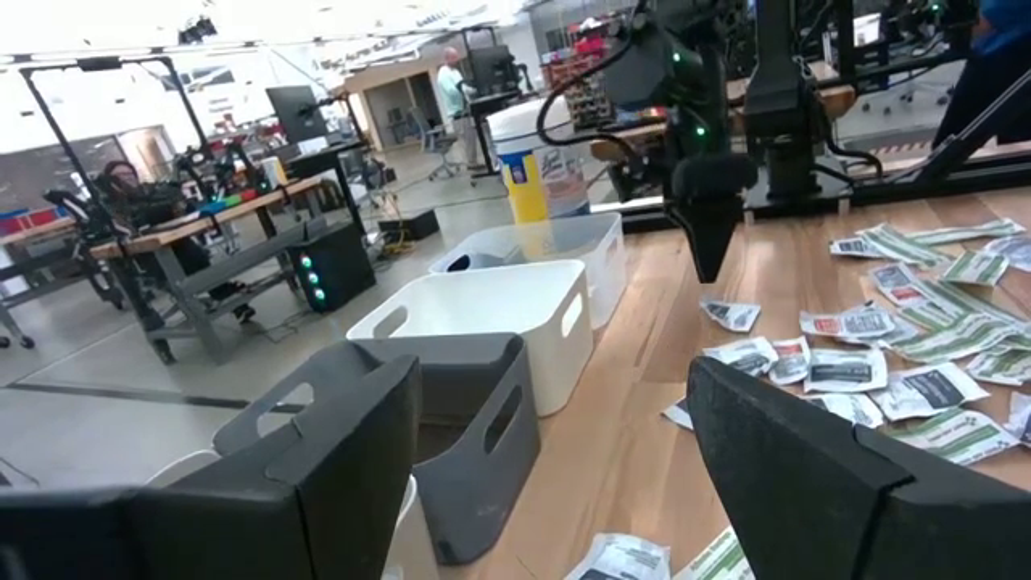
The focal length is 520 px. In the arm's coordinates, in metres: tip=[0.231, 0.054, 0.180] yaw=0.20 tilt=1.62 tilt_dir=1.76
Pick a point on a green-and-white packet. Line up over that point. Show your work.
Green-and-white packet: pixel (960, 435)
Spot straight below the gripper: below the image
Gap right in the image ≈ 0.208 m
Gap up in the image ≈ 0.156 m
Image right, in the arm's axes = (cos(yaw), sin(yaw)) = (cos(0.20), sin(0.20)) = (0.980, 0.199)
Image up, in the arm's axes = (-sin(yaw), cos(yaw)) = (-0.199, 0.980)
Move = gap right × image right + gap up × image up = 0.208 × (0.980, 0.199) + 0.156 × (-0.199, 0.980) = (0.173, 0.194) m
Goal = tip + move = (0.231, 0.054) + (0.173, 0.194) = (0.404, 0.248) m
Length of the move = √(0.173² + 0.194²) = 0.260 m
Already lined up (within 0.02 m)? 0.260 ≥ 0.02, so no
